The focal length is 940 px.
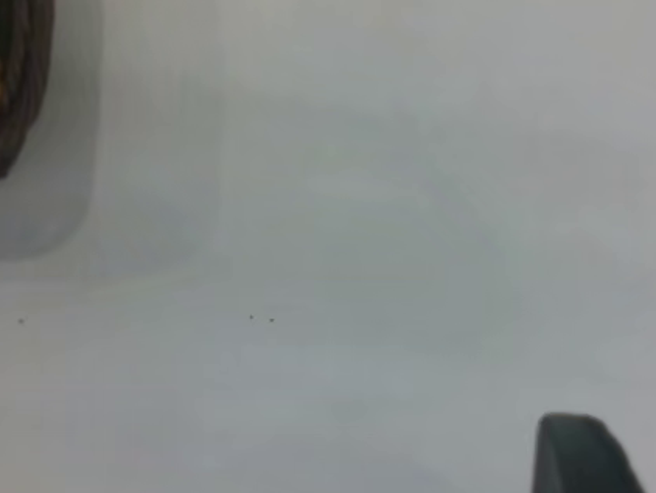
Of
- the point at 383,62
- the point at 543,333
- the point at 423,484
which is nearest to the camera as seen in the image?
the point at 423,484

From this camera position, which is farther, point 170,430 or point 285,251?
point 285,251

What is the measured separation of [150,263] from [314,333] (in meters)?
0.086

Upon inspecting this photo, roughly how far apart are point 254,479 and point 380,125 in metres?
0.195

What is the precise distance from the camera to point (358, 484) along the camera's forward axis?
0.413m

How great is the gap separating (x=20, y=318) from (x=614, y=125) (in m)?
0.317

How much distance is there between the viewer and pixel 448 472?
1.373 feet

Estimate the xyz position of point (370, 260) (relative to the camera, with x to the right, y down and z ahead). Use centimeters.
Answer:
(2.1, 0.7, 46.1)

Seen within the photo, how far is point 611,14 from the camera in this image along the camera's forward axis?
538mm

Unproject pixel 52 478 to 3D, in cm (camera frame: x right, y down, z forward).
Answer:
(-11.8, 9.9, 40.5)

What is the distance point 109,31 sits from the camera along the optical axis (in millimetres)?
510

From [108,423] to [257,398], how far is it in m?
0.067

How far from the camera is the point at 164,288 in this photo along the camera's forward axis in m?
0.447

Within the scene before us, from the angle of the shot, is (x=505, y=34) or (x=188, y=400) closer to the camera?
(x=188, y=400)

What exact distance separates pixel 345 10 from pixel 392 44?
1.33 inches

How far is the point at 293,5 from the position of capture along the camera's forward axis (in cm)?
52.7

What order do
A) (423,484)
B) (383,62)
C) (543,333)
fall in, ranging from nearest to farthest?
(423,484) → (543,333) → (383,62)

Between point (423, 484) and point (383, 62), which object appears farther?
point (383, 62)

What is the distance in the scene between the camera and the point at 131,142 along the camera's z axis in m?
0.481

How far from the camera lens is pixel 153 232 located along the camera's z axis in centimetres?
45.9

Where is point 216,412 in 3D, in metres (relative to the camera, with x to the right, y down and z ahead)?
(-0.050, 0.075, 0.422)

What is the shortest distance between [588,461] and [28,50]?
33.4 centimetres

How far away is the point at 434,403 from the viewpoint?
1.416 ft
